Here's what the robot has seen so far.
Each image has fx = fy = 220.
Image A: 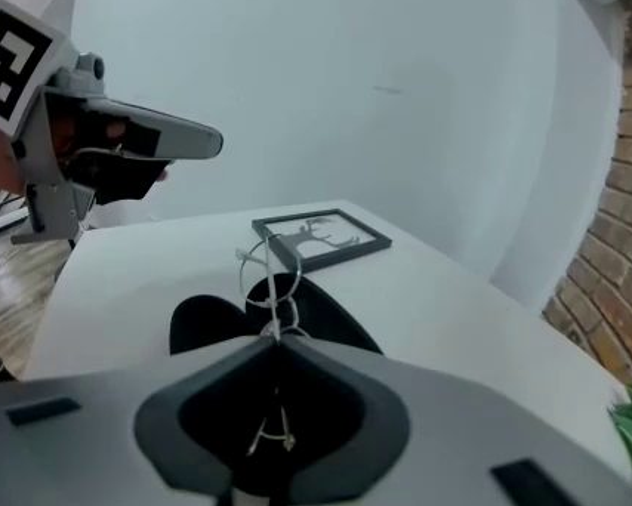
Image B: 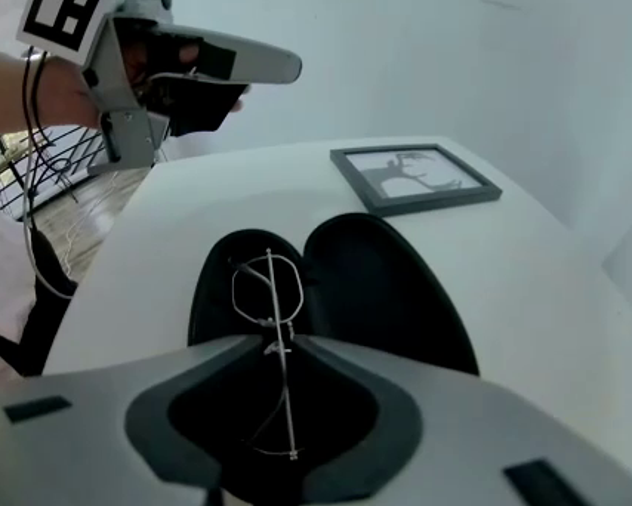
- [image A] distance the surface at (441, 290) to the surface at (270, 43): 75 cm
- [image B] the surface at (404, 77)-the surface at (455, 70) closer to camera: the surface at (455, 70)
